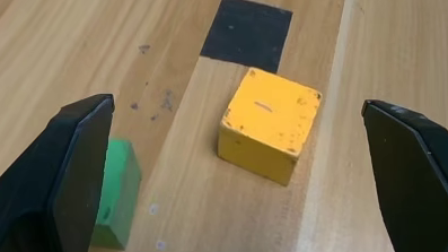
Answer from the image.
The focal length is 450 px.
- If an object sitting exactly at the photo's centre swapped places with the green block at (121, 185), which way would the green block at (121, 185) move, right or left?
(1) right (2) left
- (1) right
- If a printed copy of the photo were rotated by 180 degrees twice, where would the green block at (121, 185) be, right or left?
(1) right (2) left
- (2) left
